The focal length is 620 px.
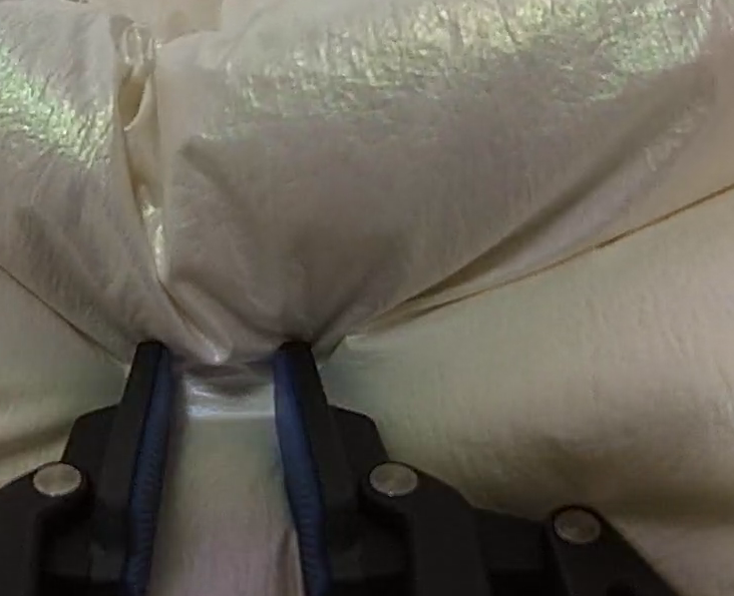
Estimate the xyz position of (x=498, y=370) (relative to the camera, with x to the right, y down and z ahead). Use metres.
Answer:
(0.024, 0.013, 0.111)

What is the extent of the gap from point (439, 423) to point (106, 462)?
0.058m

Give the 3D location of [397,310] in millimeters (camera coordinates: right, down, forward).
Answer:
(6, 2, 119)

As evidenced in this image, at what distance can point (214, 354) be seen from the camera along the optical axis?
11.4 centimetres

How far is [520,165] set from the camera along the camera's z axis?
10.9cm

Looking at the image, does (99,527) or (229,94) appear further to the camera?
(229,94)

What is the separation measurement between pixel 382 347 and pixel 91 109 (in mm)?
74

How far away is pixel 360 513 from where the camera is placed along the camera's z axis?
0.263 feet

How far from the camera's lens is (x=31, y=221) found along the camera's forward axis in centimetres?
10.5

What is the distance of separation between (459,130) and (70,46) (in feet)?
0.282

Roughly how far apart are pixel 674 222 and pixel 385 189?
0.205 ft

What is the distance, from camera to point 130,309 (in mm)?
109

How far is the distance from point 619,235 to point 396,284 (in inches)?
1.84

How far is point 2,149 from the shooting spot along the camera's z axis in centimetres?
10.3

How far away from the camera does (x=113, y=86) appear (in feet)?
0.371

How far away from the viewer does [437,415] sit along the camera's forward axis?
0.112 m

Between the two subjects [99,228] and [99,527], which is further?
[99,228]

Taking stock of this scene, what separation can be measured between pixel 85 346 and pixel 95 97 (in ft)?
0.166

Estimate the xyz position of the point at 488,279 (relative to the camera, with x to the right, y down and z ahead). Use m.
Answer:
(0.024, -0.003, 0.119)

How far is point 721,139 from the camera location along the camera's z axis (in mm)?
114

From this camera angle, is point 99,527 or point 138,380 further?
point 138,380
